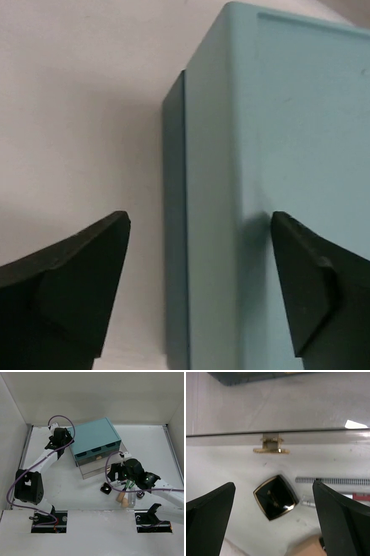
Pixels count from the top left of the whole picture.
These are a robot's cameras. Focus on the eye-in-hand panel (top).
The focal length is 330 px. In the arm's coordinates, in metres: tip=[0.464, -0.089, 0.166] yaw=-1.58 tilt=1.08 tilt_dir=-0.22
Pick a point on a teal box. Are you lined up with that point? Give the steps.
Teal box: pixel (349, 143)
Going straight down, the gripper lands at: (147, 226)
Error right in the image: about 0.075 m
Error up in the image: about 0.038 m
Image right, in the arm's axes = (cos(yaw), sin(yaw)) = (cos(-1.58), sin(-1.58)) = (-0.009, -1.000)
Image up, in the arm's axes = (-sin(yaw), cos(yaw)) = (1.000, -0.009)
Move = error right * image right + error up * image up = 0.075 * (-0.009, -1.000) + 0.038 * (1.000, -0.009) = (0.037, -0.075) m
New position = tip + move = (0.464, -0.089) + (0.037, -0.075) = (0.501, -0.164) m
Length of the move = sqrt(0.037^2 + (-0.075)^2) = 0.084 m
Lined up (within 0.02 m)? 0.084 >= 0.02, so no
